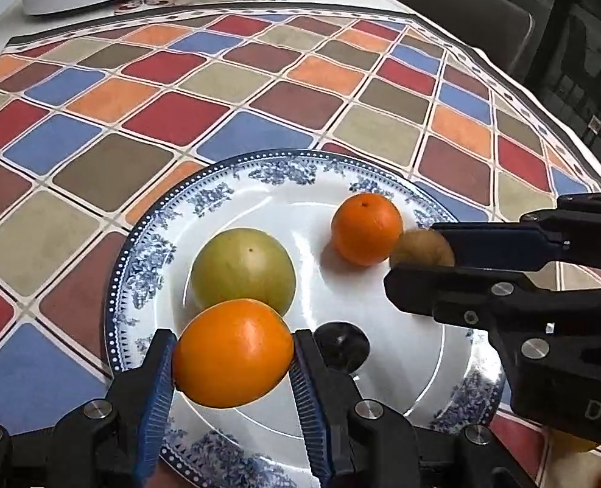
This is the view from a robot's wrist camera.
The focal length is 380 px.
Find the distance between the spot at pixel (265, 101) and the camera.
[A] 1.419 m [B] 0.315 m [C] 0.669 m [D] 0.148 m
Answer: B
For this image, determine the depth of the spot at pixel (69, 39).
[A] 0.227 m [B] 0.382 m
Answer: B
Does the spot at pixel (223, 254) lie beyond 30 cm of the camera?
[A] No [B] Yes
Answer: A
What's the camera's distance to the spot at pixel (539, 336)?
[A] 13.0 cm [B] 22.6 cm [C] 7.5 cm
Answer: C
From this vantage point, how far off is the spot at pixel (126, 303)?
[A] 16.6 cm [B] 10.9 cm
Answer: A
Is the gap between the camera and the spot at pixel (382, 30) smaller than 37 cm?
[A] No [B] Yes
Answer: A
